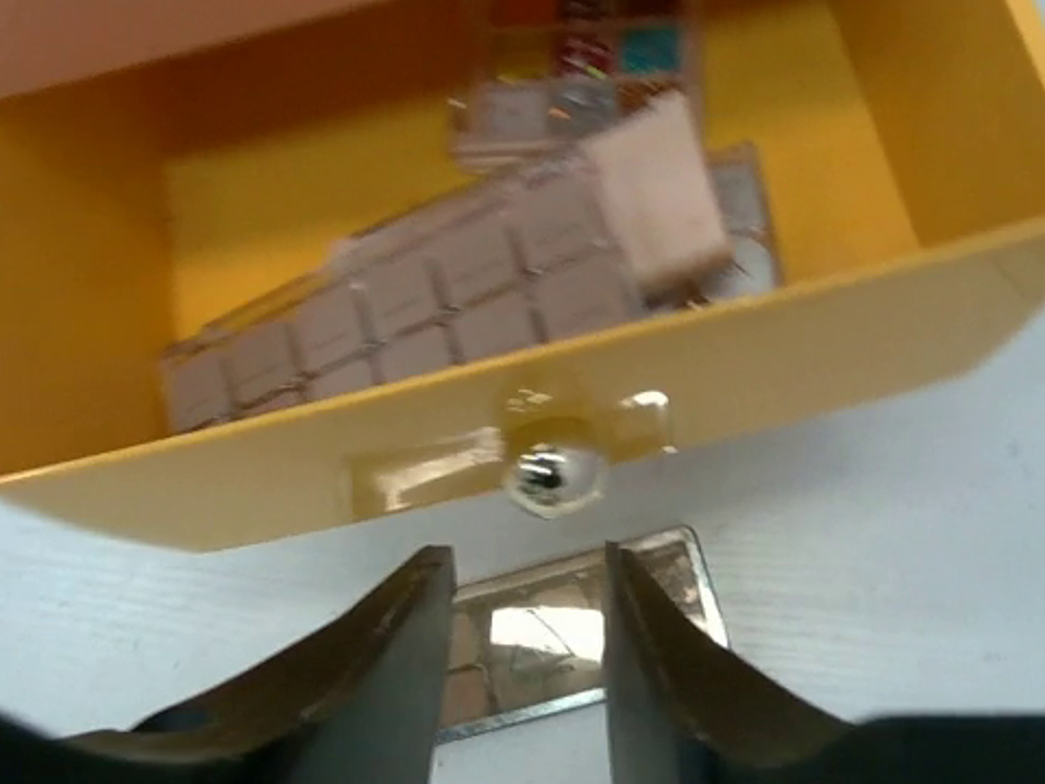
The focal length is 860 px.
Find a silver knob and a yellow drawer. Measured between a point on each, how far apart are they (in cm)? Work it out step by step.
Silver knob: at (554, 482), depth ≈ 18.5 cm
Yellow drawer: at (149, 199), depth ≈ 25.3 cm
Gap in the image plane ≈ 14.8 cm
Depth gap = 25.3 − 18.5 = 6.8 cm
Straight-line distance = √(gap in the image plane² + depth gap²) = √(14.8² + 6.8²) = 16.3 cm
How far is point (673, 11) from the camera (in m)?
0.242
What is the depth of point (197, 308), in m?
0.252
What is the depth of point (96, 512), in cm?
19.7
